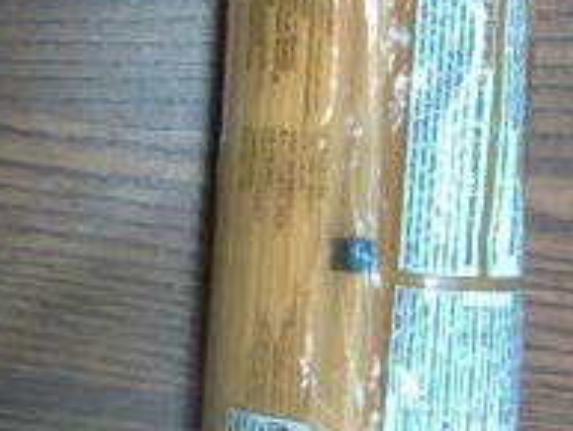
A string stretched from point (497, 25) to point (500, 170) would measure 34 mm.
The estimated depth of point (348, 313) from the camera is 243 mm.
Point (129, 75) appears at a camera distance of 266 mm.
